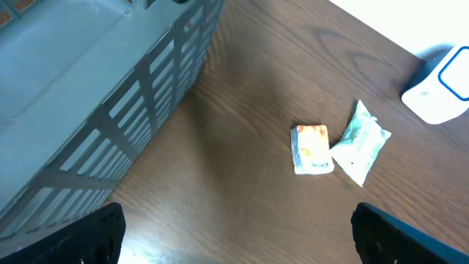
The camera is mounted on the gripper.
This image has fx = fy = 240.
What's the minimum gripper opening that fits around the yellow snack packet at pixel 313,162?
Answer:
Probably around 5.6 centimetres.
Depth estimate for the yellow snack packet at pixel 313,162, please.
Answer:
That's 36.1 centimetres.
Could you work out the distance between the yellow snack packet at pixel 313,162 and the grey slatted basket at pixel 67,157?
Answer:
They're about 31.6 centimetres apart.
